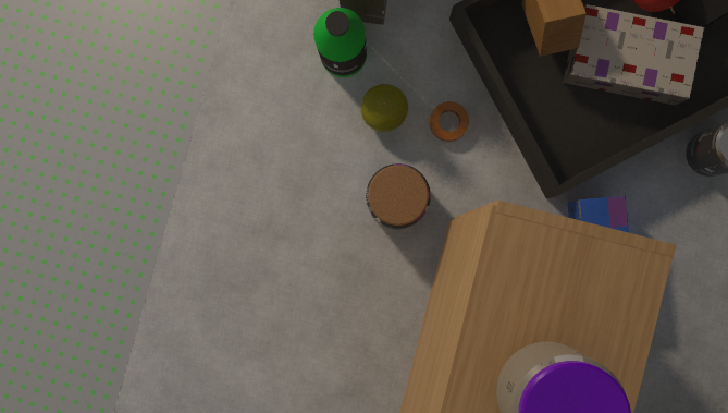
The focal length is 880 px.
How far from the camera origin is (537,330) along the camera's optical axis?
770 mm

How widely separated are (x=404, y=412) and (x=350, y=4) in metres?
0.564

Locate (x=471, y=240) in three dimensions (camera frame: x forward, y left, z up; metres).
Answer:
(0.882, -0.107, -0.034)

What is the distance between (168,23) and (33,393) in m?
0.950

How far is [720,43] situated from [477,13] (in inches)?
13.85

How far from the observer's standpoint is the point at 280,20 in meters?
1.315

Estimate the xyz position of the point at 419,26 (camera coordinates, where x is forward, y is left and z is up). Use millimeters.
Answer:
(1310, -82, 265)

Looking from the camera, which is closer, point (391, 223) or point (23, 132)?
point (391, 223)

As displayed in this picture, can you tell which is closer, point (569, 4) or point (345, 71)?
point (569, 4)

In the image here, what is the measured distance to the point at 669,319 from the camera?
1.283 m

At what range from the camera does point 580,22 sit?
1.186m

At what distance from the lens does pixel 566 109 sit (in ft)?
4.255

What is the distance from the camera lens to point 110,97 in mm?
2116

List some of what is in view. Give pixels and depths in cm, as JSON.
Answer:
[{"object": "jar", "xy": [397, 196], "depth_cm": 119.2}, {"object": "can", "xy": [727, 148], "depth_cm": 117.1}]

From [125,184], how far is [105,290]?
10.19 inches

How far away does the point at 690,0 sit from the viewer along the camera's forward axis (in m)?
1.258

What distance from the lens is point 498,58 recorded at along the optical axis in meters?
1.302

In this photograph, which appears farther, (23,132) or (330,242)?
(23,132)
